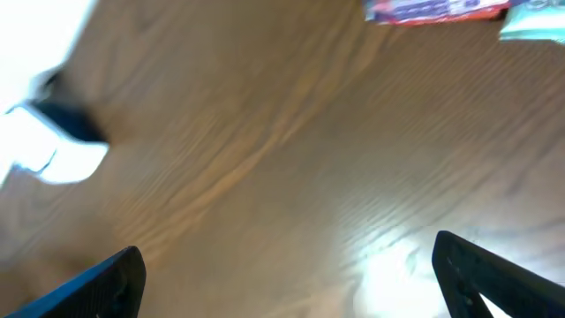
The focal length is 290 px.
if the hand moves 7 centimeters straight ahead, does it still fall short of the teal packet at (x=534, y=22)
yes
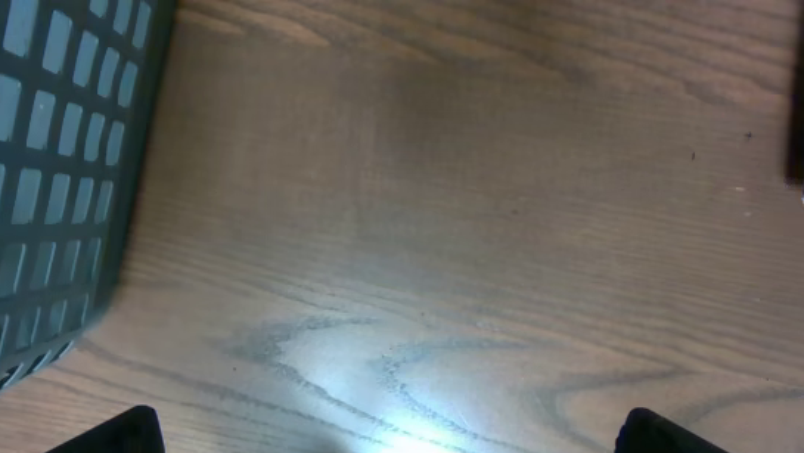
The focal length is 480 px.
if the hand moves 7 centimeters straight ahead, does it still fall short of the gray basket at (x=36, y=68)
yes
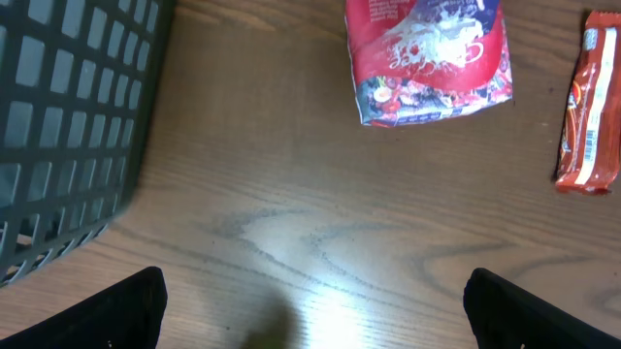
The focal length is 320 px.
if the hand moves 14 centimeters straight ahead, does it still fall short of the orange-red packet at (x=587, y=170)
yes
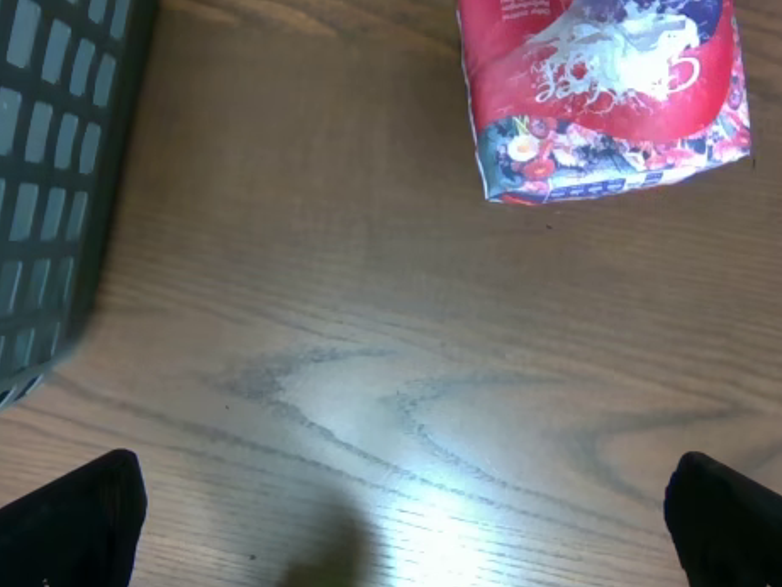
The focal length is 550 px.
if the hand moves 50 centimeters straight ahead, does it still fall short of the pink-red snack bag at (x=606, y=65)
no
